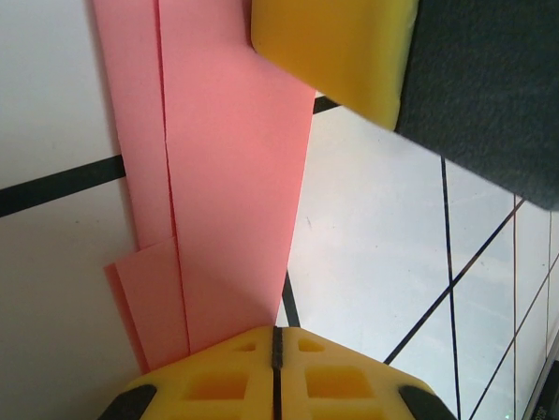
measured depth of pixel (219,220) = 0.083 m
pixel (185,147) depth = 0.075 m
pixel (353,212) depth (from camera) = 0.118 m
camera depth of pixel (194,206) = 0.078 m
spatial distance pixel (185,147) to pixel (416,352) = 0.137 m
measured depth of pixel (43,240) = 0.059 m
